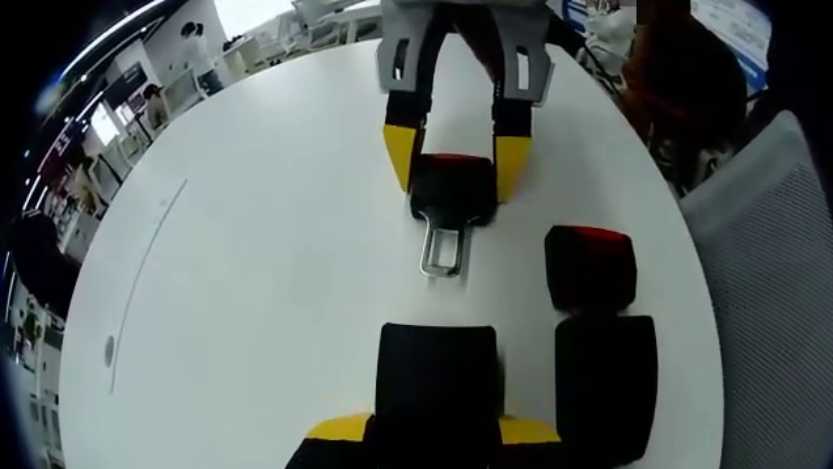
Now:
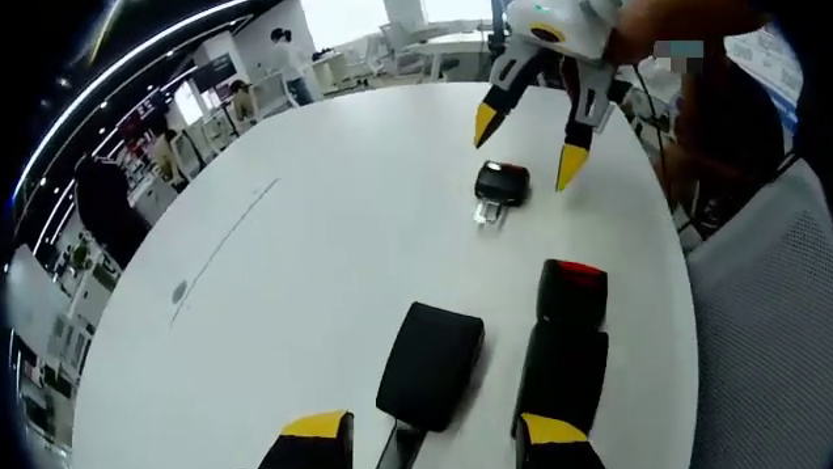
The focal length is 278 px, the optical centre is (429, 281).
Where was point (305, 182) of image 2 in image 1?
[212, 188]
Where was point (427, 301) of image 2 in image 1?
[403, 321]
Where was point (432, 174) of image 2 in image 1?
[365, 143]
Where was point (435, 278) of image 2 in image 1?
[405, 286]
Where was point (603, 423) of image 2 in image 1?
hidden
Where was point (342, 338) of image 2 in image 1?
[305, 400]
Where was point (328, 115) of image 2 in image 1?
[231, 103]
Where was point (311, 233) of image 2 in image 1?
[227, 255]
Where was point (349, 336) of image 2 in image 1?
[312, 395]
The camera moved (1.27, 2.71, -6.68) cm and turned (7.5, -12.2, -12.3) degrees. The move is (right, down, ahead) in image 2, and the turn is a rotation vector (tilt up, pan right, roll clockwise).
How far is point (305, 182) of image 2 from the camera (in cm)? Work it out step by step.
Match in image 1: (212, 188)
Lens distortion: too large to triangulate
Estimated depth ≈ 35.9 cm
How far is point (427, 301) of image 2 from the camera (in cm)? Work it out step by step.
Match in image 1: (403, 321)
Lens distortion: small
Without the rotation = (403, 321) rotated by (-7.5, 12.2, 12.3) degrees = (450, 359)
Disparity in y = 359 - 301 = 58 px
Pixels from centre = 359 - 281 = 78 px
Depth = (focal length × move down - pixels from centre × move ahead) / disparity = (278 × 2.71 - 78 × (-6.68)) / 58 = (753.38 - (-521.04)) / 58 = 1274.42 / 58 = 22.0 cm
